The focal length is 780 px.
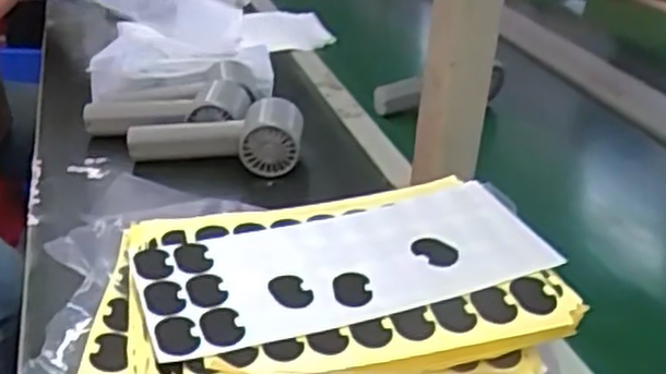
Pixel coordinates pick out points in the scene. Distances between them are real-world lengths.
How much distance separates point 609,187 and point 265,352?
0.639 m

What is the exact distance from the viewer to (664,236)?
840 mm

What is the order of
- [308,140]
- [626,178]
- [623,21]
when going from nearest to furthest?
1. [308,140]
2. [626,178]
3. [623,21]

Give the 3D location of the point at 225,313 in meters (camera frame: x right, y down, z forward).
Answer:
(-0.054, 0.063, 0.394)

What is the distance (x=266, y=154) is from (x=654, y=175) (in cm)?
43.8

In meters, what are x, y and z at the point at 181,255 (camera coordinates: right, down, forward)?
(-0.084, 0.038, 0.439)

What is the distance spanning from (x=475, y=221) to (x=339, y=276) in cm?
9.6

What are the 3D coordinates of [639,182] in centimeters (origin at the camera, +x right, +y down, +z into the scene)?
(34.2, -0.5, 86.7)

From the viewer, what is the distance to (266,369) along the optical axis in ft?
1.190

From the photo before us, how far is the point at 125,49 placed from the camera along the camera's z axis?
85.0 cm

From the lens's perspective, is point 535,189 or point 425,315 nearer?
point 425,315

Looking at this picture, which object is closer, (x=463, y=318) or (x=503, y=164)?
(x=463, y=318)

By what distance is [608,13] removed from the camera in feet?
5.438

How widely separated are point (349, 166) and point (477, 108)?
0.184m

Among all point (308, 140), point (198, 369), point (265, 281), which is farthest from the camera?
point (308, 140)

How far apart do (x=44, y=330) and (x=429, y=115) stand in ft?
1.033

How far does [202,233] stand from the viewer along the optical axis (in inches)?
18.14

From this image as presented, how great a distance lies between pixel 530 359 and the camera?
39.9cm

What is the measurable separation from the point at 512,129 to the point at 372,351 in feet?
2.001

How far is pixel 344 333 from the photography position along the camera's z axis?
1.251 feet

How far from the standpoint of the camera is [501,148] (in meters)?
0.936

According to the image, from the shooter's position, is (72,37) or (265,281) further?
(72,37)

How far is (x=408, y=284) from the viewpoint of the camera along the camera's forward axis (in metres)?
0.417
